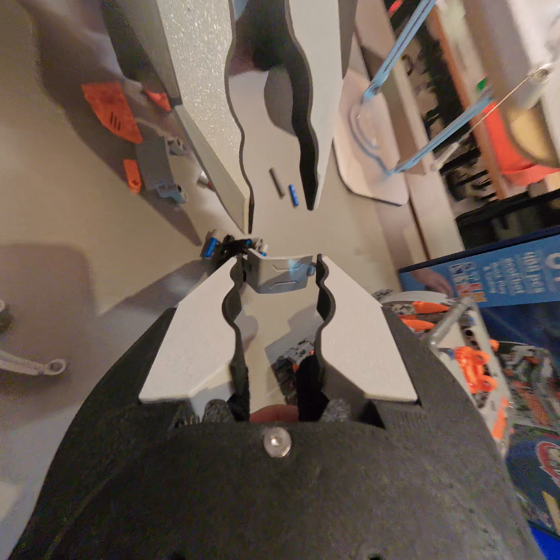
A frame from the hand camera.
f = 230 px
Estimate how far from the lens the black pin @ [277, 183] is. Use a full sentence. The distance between the lens and the black pin @ [277, 183] is 24.5 cm.
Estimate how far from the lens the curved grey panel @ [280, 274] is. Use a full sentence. The distance between the lens and the curved grey panel @ [280, 274] is 14.0 cm.
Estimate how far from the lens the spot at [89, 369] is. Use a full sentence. The distance between the lens and the spot at [89, 369] is 13.9 cm.
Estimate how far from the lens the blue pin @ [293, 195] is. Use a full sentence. The distance between the lens and the blue pin @ [293, 195] is 25.3 cm.
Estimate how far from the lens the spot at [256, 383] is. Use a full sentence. The distance between the lens and the spot at [256, 383] is 19.2 cm.
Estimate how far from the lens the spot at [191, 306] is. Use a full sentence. The distance between the lens and the spot at [191, 306] is 9.2 cm.
